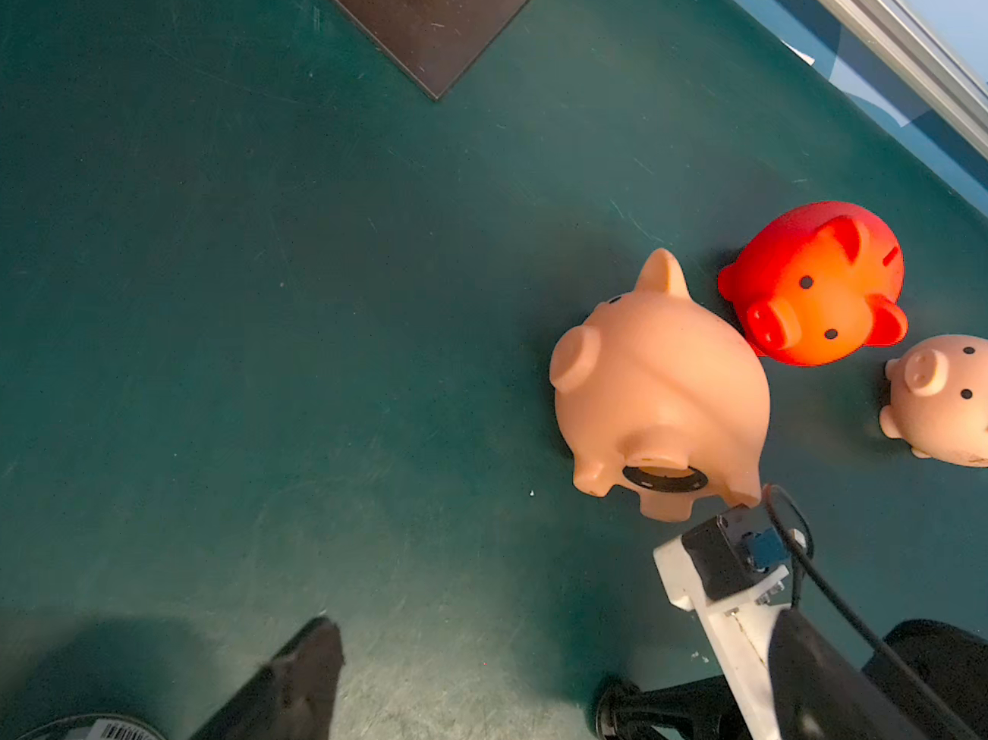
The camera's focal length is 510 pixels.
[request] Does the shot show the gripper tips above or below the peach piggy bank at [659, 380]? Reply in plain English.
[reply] The gripper tips appear below the peach piggy bank at [659, 380] in the shot.
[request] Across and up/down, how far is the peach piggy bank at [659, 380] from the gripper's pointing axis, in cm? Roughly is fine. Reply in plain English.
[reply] To center the peach piggy bank at [659, 380] on the tool axis, the gripper moves 5 centimetres to the right and 4 centimetres down.
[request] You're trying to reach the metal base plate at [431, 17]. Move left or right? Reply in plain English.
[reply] Aligning the TCP with the metal base plate at [431, 17] requires a shift to the left.
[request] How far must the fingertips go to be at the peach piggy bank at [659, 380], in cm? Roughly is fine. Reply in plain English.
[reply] The separation between the fingertips and the peach piggy bank at [659, 380] measures 15 centimetres.
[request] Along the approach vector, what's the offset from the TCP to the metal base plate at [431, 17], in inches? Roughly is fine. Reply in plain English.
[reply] The fingertips would draw even with the metal base plate at [431, 17] after a forward move of 12 inches.
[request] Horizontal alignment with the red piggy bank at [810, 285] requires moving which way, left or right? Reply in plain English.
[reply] With the gripper as reference, the red piggy bank at [810, 285] sits to the right.
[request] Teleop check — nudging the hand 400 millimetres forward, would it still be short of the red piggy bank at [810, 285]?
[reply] nope
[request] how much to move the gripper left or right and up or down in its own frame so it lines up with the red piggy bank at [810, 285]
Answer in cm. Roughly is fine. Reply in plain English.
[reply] The sideways and vertical offset from the gripper's axis to the red piggy bank at [810, 285] is 16 centimetres to the right and 4 centimetres down.
